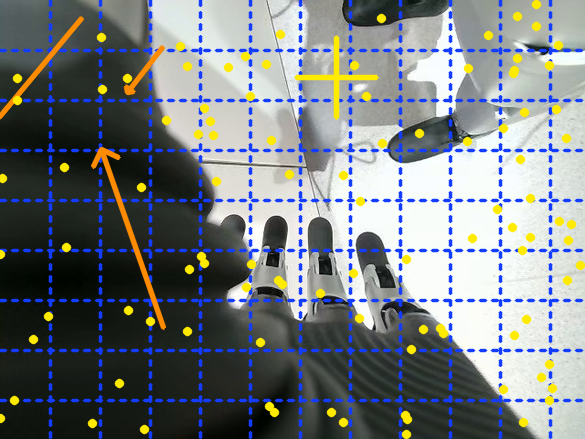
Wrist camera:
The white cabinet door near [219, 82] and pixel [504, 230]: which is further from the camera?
Pixel [504, 230].

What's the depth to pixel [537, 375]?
0.472 metres.

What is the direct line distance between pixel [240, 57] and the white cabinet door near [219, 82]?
0.089 metres.

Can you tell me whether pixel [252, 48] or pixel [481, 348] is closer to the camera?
Pixel [252, 48].

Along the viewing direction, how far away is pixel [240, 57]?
0.349 metres.

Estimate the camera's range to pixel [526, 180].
0.450 metres.

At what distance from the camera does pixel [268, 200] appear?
0.327 metres.

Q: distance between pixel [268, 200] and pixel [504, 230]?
0.436 metres.

